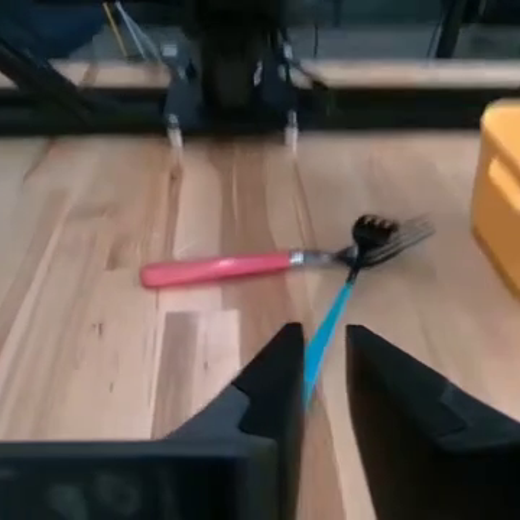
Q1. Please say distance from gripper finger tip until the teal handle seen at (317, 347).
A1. The gap between the jaw tips and the teal handle seen at (317, 347) is about 160 mm.

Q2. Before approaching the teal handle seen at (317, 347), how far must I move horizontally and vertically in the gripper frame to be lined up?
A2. Aligning the claw with the teal handle seen at (317, 347) in the tool frame takes 7 mm to the right and 83 mm down.

